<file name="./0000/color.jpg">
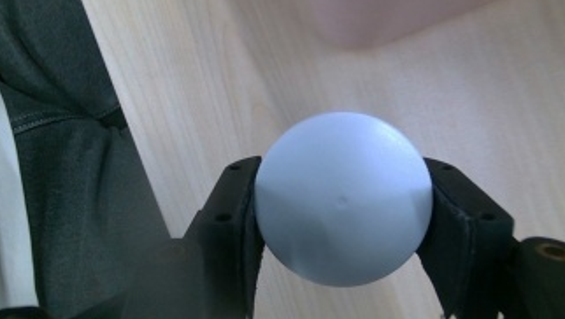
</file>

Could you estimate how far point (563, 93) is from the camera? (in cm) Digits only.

18.3

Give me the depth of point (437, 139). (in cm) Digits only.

19.3

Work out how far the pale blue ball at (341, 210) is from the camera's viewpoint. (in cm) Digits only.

8.3

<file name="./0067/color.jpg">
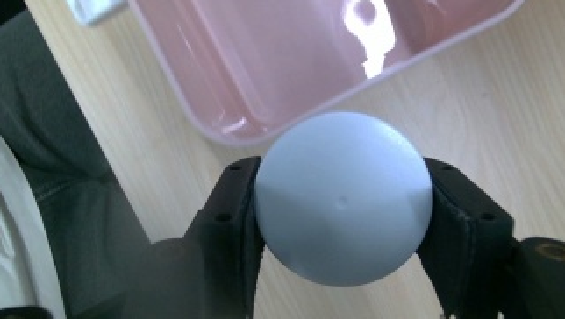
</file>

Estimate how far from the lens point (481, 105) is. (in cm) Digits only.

27.5

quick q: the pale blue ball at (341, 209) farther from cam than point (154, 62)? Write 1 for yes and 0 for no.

0

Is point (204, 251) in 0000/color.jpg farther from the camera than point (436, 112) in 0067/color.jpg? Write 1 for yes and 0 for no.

0

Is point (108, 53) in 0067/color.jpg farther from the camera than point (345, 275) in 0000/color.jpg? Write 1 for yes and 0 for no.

1

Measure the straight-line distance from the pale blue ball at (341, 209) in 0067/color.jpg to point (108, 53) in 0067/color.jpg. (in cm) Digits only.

27.4

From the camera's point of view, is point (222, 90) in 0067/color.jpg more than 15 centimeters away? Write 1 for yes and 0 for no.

1

